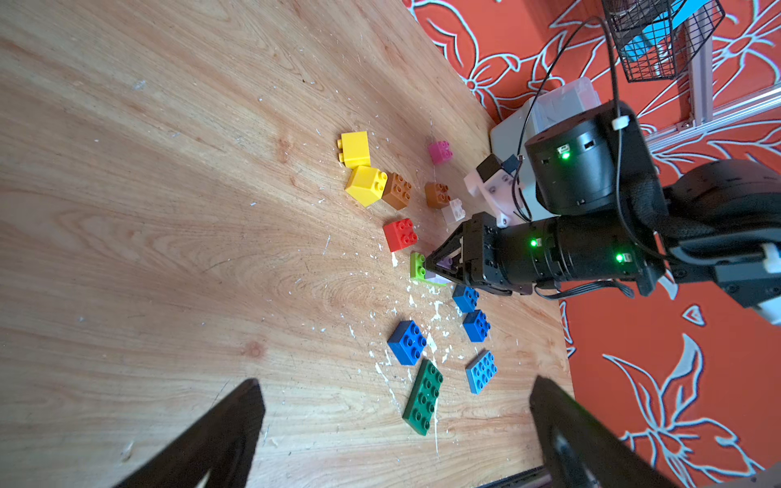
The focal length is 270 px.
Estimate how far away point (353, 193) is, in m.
0.307
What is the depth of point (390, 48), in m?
0.447
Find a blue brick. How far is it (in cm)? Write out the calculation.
Location: (408, 341)
Endpoints: (397, 326), (418, 359)
Apparent size = sqrt((418 - 397)^2 + (359 - 326)^2) = 39 px
Real size: about 4.2 cm
Distance = focal length * real size / apparent size = 270 * 4.2 / 39 = 29.1 cm
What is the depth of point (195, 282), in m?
0.191
